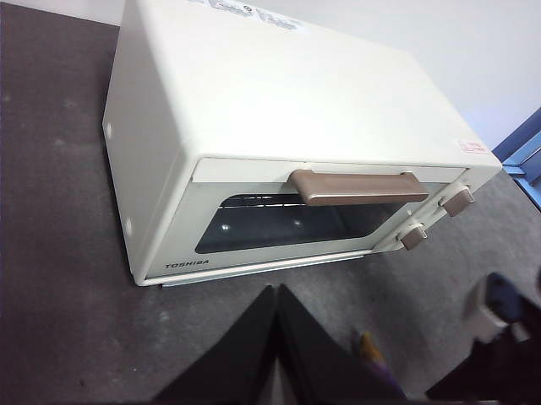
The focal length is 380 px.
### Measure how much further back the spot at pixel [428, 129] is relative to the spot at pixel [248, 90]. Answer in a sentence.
The distance from the camera to the spot at pixel [428, 129] exceeds that to the spot at pixel [248, 90] by 9.9 cm.

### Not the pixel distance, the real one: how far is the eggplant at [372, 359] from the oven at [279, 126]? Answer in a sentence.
A straight line from the eggplant at [372, 359] to the oven at [279, 126] would be 28.1 cm long.

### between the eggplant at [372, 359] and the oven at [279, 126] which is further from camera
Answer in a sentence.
As for the eggplant at [372, 359] and the oven at [279, 126], the farther away is the eggplant.

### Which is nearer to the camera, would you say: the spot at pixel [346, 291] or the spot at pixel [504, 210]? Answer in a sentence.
Comparing how far the spot at pixel [346, 291] and the spot at pixel [504, 210] are from the camera, the nearer is the spot at pixel [346, 291].

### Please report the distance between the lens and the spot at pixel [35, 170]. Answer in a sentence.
The camera is separated from the spot at pixel [35, 170] by 40.5 cm.

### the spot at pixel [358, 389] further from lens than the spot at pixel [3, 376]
No.

